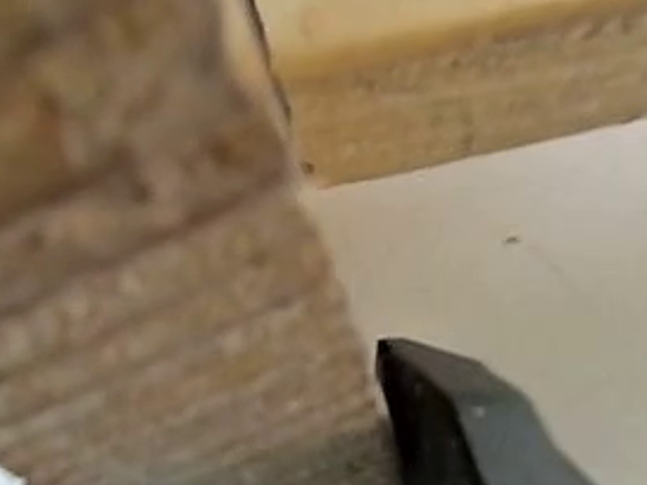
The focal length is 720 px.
[request] What's the depth to the spot at (x=34, y=460)? Use a full sentence.
[reply] Along the camera's viewing axis, the spot at (x=34, y=460) is 59 mm out.
[request] Hey, which is nearer the camera, the spot at (x=5, y=108) or the spot at (x=522, y=438)? Use a full sentence.
[reply] Measured from the camera, the closer of the spot at (x=5, y=108) and the spot at (x=522, y=438) is the spot at (x=5, y=108).
[request] Say which is nearer to the lens: the spot at (x=151, y=32) or the spot at (x=469, y=479). Use a full sentence.
[reply] The spot at (x=151, y=32) and the spot at (x=469, y=479) differ in depth, and the closer of them is the spot at (x=151, y=32).
[request] Let me know the depth of the spot at (x=407, y=379). Use a full sentence.
[reply] The spot at (x=407, y=379) sits 77 mm from the camera.
[request] I need the actual distance from the spot at (x=407, y=379) to the spot at (x=469, y=479), not the on-screen one. Use a full sentence.
[reply] The vector from the spot at (x=407, y=379) to the spot at (x=469, y=479) has a length of 17 mm.
[request] Find the depth of the spot at (x=479, y=455). Use a full sentence.
[reply] The camera is separated from the spot at (x=479, y=455) by 64 mm.
[request] Estimate how far the spot at (x=522, y=438) lies from the spot at (x=479, y=455) in the physical scene. Use a full sentence.
[reply] A straight line from the spot at (x=479, y=455) to the spot at (x=522, y=438) would be 5 mm long.
